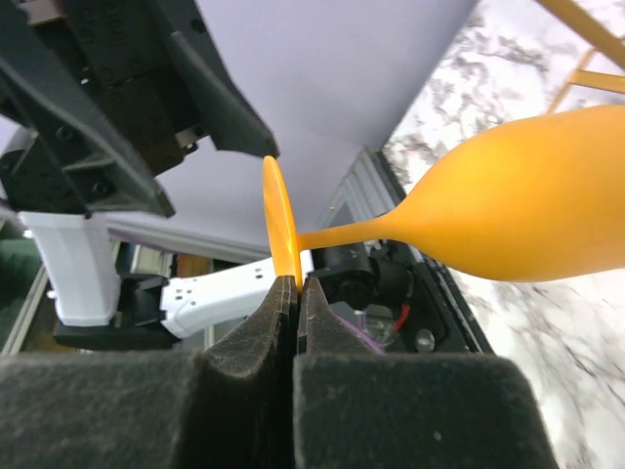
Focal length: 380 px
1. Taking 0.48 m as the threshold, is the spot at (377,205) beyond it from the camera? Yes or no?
Yes.
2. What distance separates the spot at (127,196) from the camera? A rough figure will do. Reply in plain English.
Roughly 0.18 m.
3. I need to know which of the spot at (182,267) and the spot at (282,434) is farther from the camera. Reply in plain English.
I think the spot at (182,267).
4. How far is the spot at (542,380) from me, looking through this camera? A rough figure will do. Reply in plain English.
That's 0.34 m.
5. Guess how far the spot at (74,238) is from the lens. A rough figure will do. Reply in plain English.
Roughly 0.34 m.
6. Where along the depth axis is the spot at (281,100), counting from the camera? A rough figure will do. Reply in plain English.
Roughly 0.62 m.
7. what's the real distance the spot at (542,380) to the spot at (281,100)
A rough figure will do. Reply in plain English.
approx 0.52 m
